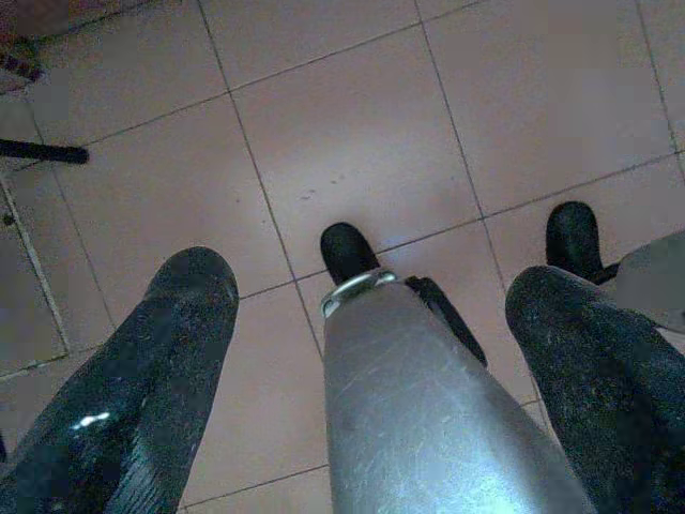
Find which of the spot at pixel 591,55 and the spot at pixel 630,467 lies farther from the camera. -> I'd go with the spot at pixel 591,55.
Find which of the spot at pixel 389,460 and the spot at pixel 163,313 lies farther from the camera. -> I'd go with the spot at pixel 389,460.
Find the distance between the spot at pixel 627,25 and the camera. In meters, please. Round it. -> Close to 0.59 m.
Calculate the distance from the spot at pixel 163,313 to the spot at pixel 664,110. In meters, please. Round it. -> Best guess: 0.74 m.
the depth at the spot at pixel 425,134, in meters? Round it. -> Approximately 0.63 m.
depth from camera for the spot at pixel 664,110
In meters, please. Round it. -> 0.60 m, roughly.
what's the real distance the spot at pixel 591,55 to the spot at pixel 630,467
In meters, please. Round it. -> Roughly 0.69 m.
